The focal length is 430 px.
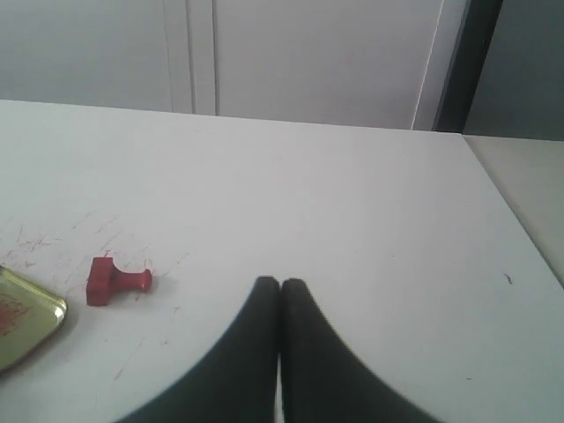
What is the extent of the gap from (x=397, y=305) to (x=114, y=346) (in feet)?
0.82

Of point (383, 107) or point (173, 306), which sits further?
point (383, 107)

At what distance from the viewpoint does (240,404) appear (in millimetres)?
62

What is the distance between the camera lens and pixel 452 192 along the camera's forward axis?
572 mm

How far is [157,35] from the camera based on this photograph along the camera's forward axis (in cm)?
92.2

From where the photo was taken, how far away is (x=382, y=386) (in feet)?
0.22

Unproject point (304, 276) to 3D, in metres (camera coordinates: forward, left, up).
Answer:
(0.431, -0.023, -0.082)

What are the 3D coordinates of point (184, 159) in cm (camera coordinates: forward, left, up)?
(61.4, 13.6, 4.9)

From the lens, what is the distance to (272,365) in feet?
0.26

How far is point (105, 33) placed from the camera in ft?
3.06

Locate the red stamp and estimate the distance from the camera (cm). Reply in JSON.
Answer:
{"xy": [115, 282], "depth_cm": 39.8}

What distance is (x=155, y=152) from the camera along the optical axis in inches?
24.70

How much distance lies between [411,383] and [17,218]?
17.13 inches

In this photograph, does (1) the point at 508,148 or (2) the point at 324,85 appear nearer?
(1) the point at 508,148

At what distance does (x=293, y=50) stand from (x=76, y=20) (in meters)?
0.46

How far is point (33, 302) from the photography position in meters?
0.39

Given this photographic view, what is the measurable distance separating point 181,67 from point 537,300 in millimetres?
800

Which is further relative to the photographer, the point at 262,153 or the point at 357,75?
the point at 357,75
